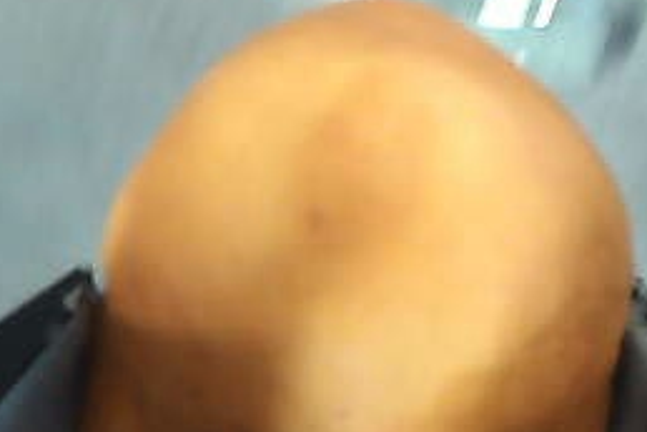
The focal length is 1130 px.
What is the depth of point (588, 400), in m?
0.110
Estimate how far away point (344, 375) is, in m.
0.095
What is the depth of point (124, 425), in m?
0.109
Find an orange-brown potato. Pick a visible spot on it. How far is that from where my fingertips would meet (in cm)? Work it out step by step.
Where the fingertips would meet: pixel (362, 297), depth ~ 13.4 cm
Orange-brown potato: pixel (369, 264), depth ~ 9.8 cm
Ahead = object depth - fingertip depth = 9.8 - 13.4 = -3.6 cm
Right of the fingertips ~ 0.1 cm
Down from the fingertips ~ -1.0 cm
Distance = sqrt(ahead**2 + right**2 + down**2) = sqrt((-3.6)**2 + 0.1**2 + (-1.0)**2) = 3.7 cm
